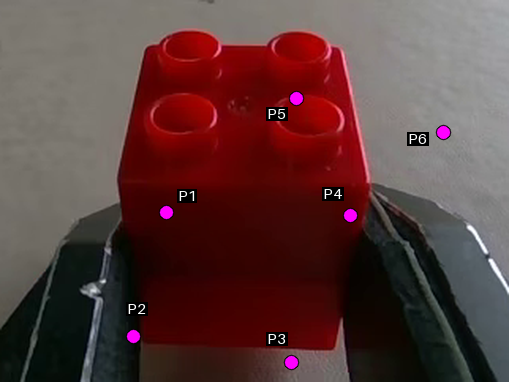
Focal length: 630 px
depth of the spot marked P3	4.1 in.
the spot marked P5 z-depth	3.1 in.
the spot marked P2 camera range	3.3 in.
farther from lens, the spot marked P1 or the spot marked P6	The spot marked P6.
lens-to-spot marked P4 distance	3.0 in.
